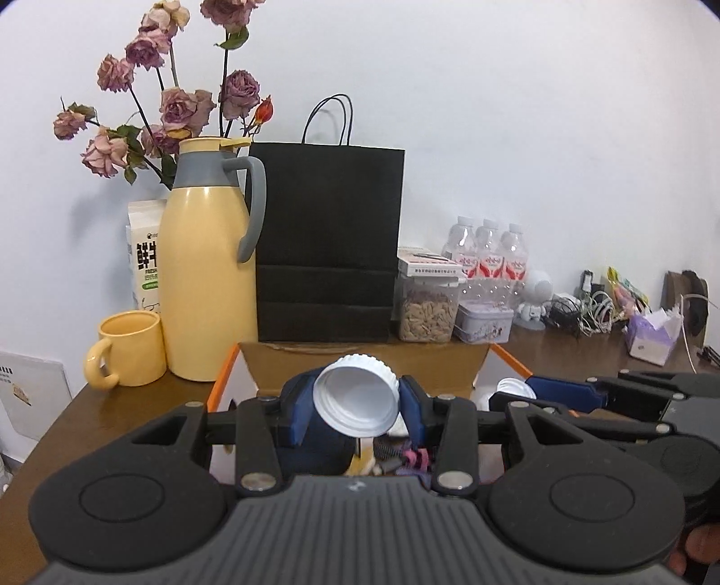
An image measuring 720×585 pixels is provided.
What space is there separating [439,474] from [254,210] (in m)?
0.35

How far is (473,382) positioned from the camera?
1.439ft

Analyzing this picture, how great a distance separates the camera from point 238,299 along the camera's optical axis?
407mm

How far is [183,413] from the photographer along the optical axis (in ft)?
0.29

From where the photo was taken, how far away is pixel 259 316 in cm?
54.6

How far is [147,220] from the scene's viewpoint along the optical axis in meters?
0.42

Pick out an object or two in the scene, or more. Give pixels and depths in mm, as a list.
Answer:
- milk carton (146,261): 432 mm
- black paper bag (326,243): 535 mm
- yellow thermos jug (205,279): 375 mm
- yellow mug (128,349): 352 mm
- orange-edged cardboard box (509,360): 380 mm
- large white ribbed lid (357,396): 138 mm

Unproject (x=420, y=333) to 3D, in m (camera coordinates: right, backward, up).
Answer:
(0.110, -0.586, -0.058)

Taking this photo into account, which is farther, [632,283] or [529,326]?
[632,283]

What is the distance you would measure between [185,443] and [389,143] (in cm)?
64.4

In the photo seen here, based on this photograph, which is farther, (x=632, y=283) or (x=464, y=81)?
(x=632, y=283)

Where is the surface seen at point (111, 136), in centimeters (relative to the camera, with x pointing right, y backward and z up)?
(-34.8, -33.5, 23.1)

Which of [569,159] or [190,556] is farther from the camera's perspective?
[569,159]

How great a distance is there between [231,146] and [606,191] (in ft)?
2.97

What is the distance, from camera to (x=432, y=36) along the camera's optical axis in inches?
21.33

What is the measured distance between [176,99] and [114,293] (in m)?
0.47

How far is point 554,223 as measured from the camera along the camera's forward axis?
2.314 feet

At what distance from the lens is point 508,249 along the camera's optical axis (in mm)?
673
